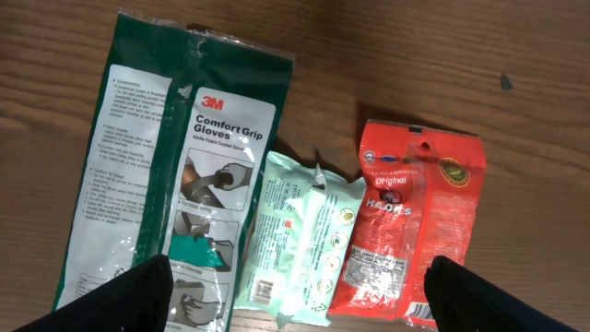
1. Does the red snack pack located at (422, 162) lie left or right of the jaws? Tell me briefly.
Hmm, right.
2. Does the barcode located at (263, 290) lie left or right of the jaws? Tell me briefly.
Hmm, left.
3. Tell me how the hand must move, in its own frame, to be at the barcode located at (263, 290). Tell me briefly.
It's 2.5 cm left, 11.4 cm down and 9.4 cm forward.
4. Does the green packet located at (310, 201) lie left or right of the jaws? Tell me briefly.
Hmm, right.
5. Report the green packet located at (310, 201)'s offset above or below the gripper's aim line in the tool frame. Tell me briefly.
You'd move 5.0 cm down.
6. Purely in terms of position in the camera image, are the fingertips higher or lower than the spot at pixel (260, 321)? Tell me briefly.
In the camera image, the fingertips appear higher than the spot at pixel (260, 321).
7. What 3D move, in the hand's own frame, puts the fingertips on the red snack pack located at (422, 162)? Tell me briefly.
Shift 9.8 cm right, 2.7 cm down and 13.9 cm forward.
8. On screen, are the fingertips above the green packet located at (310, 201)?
No.
